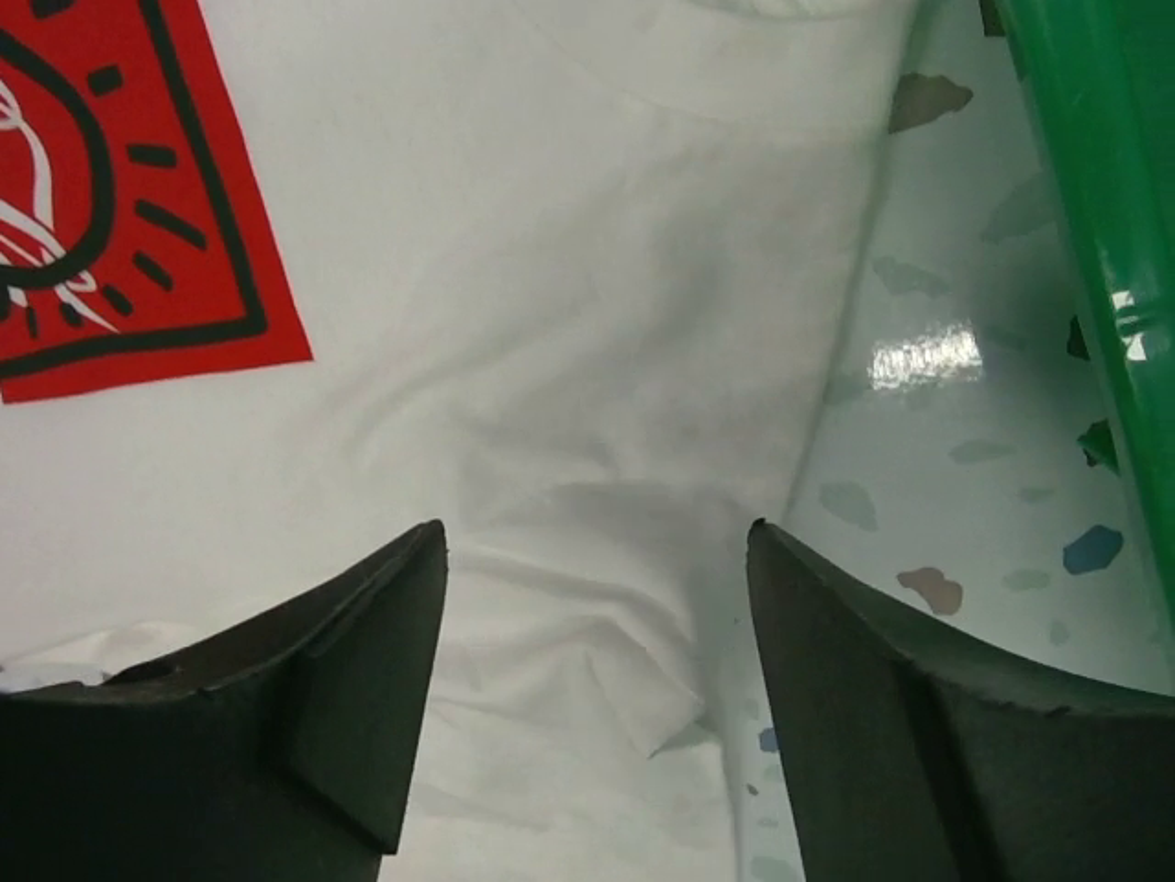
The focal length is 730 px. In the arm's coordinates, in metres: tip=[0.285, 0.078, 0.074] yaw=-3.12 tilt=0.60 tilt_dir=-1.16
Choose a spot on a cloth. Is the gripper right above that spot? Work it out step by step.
Cloth: at (570, 221)
Going straight down, the gripper lands at: (654, 445)
Error right in the image ≈ -0.024 m
Error up in the image ≈ 0.062 m
Image right, in the arm's axes = (cos(yaw), sin(yaw)) = (cos(-3.12), sin(-3.12)) = (-1.000, -0.022)
Image up, in the arm's axes = (-sin(yaw), cos(yaw)) = (0.022, -1.000)
Move = error right · image right + error up · image up = -0.024 · (-1.000, -0.022) + 0.062 · (0.022, -1.000) = (0.025, -0.061) m
Goal = tip + move = (0.285, 0.078) + (0.025, -0.061) = (0.310, 0.017) m
Distance to move = √(0.025² + (-0.061)²) = 0.066 m
Lined up (within 0.02 m)? 0.066 ≥ 0.02, so no
